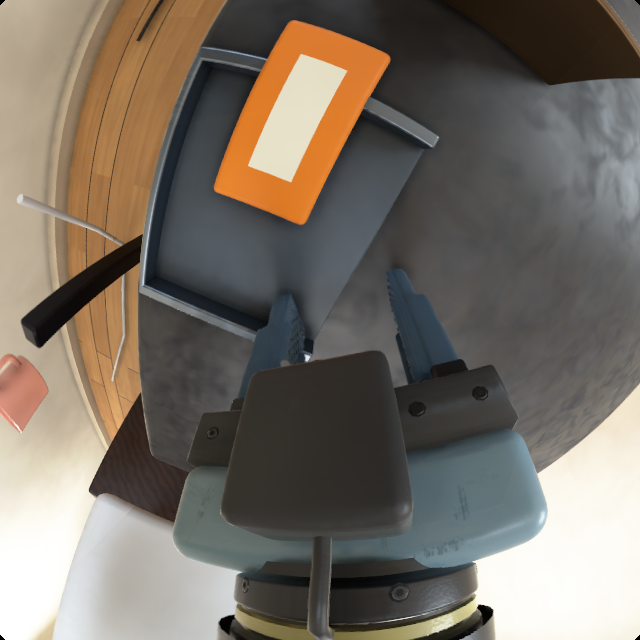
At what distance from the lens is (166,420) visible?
0.26 metres

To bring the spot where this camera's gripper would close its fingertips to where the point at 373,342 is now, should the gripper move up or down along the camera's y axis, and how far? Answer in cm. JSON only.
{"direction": "down", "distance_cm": 2.6}

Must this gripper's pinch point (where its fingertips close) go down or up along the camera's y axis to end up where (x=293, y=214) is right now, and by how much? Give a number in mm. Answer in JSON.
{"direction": "up", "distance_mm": 37}

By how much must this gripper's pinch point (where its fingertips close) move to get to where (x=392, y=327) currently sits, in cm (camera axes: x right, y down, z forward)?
(3.5, 1.6, 1.9)

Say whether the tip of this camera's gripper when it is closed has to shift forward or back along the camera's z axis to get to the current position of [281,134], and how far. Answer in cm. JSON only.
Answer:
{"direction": "back", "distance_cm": 6.2}

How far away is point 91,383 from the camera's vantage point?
1.46 metres

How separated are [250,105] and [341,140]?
4.3 cm

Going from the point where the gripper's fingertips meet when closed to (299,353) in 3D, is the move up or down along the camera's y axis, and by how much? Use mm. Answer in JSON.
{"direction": "down", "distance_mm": 29}

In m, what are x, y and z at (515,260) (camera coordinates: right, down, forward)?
(0.128, -0.039, 0.142)

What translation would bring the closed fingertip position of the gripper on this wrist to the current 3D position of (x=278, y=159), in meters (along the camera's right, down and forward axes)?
(-0.031, -0.058, -0.056)

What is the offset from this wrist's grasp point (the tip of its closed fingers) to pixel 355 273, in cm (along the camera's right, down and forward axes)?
(0.7, -1.7, -0.1)

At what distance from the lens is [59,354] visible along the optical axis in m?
1.10

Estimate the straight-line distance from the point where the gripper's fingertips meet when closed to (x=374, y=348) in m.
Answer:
0.05

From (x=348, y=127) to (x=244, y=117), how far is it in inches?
1.77

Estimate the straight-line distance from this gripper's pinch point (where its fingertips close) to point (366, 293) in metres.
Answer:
0.02

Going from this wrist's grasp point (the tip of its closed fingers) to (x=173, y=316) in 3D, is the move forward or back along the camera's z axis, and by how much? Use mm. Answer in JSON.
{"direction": "forward", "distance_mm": 23}

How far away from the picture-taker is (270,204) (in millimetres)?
113

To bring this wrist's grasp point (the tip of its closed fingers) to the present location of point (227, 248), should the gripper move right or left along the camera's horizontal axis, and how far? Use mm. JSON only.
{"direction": "left", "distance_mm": 65}

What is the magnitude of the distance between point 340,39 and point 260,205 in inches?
3.39

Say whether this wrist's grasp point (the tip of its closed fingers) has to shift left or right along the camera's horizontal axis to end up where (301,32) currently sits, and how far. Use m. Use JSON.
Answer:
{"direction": "left", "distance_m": 0.021}
